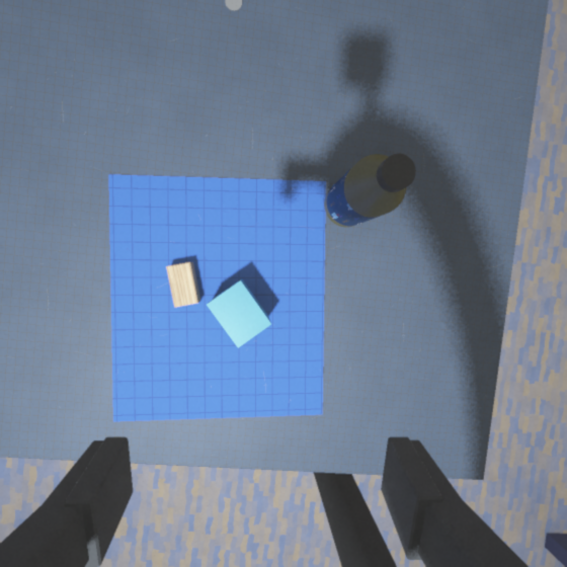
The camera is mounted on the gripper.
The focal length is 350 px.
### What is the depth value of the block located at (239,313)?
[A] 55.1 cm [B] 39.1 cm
[B] 39.1 cm

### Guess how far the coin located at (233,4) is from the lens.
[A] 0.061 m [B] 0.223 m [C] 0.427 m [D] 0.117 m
[C] 0.427 m

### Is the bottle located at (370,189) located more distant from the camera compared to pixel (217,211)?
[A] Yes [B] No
[B] No

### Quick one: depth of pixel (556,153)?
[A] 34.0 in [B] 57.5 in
[B] 57.5 in

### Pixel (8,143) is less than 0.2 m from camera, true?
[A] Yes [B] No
[B] No

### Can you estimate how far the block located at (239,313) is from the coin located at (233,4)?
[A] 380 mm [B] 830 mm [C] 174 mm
[A] 380 mm

